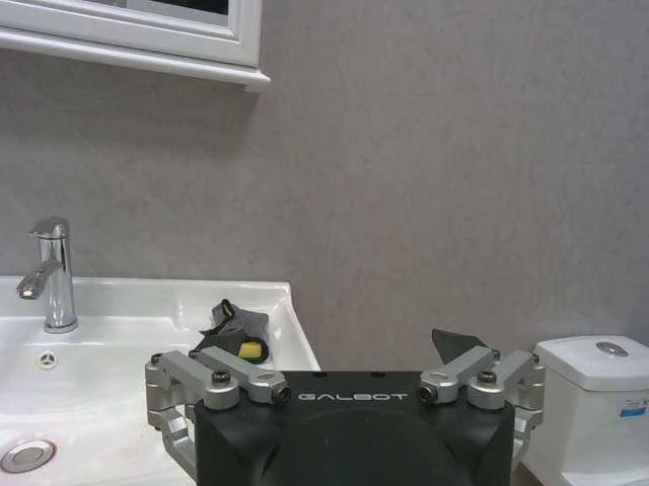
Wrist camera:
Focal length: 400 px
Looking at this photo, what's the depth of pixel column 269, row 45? about 708 millimeters
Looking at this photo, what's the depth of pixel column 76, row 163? about 679 millimeters
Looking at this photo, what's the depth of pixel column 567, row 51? about 862 millimeters
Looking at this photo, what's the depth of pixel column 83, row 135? about 670 millimeters
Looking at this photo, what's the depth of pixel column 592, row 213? about 993 millimeters
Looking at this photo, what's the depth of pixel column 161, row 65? about 575 millimeters
